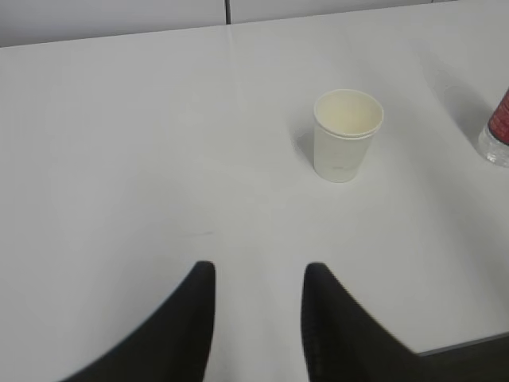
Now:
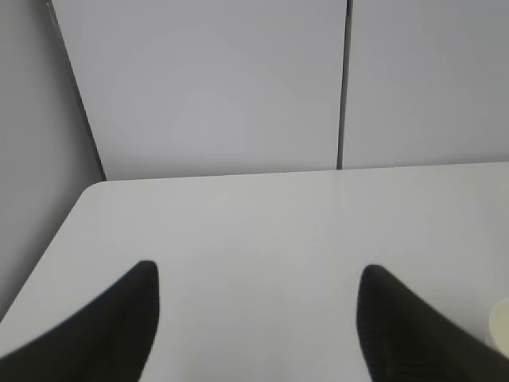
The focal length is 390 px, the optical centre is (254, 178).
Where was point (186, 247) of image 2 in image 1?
[92, 97]
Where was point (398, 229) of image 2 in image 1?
[274, 70]
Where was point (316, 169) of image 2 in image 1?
[208, 26]
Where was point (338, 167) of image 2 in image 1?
[227, 22]
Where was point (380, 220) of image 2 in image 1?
[260, 64]
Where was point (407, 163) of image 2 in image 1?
[287, 16]
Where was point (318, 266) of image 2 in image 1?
[209, 102]
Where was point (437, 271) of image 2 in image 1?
[299, 97]
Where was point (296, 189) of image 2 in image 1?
[189, 43]
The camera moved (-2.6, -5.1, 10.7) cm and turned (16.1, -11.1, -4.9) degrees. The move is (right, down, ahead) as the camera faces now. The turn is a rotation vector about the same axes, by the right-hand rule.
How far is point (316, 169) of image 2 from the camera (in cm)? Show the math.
In image 1: (208, 26)
Lens distortion: small
Without the rotation = (208, 26) rotated by (-16.1, 11.1, 4.9) degrees = (293, 143)
Shift in y = 143 − 169 = -26 px
Pixels from centre = 143 − 178 = -35 px
Depth = (focal length × move down − pixels from centre × move ahead) / shift = (390 × (-5.1) − (-35) × 10.7) / (-26) = (-1989 − (-374.5)) / (-26) = -1614.5 / (-26) = 62.1 cm
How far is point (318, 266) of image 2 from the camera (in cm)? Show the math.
In image 1: (209, 102)
Lens distortion: small
Without the rotation = (209, 102) rotated by (-16.1, 11.1, 4.9) degrees = (287, 213)
Shift in y = 213 − 266 = -53 px
Pixels from centre = 213 − 178 = 35 px
Depth = (focal length × move down − pixels from centre × move ahead) / shift = (390 × (-5.1) − 35 × 10.7) / (-53) = (-1989 − 374.5) / (-53) = -2363.5 / (-53) = 44.6 cm
